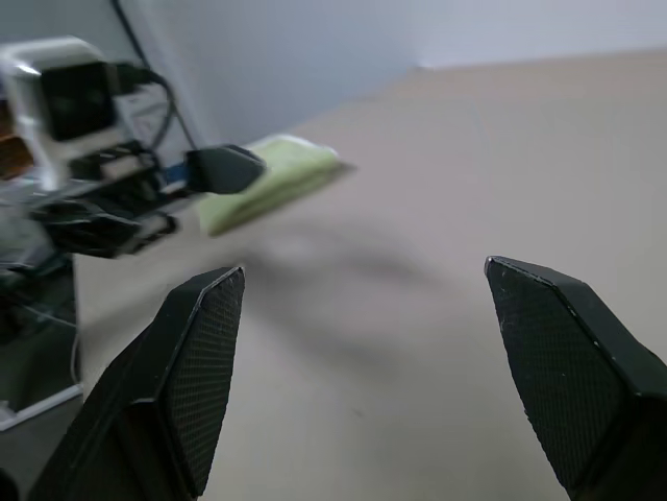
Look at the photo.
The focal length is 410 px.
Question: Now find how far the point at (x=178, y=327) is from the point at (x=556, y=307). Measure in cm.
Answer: 6.6 cm.

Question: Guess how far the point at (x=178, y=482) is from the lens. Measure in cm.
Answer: 6.4 cm.

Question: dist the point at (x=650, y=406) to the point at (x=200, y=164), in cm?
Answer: 23.9 cm.

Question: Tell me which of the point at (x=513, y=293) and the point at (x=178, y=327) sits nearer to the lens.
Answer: The point at (x=178, y=327).

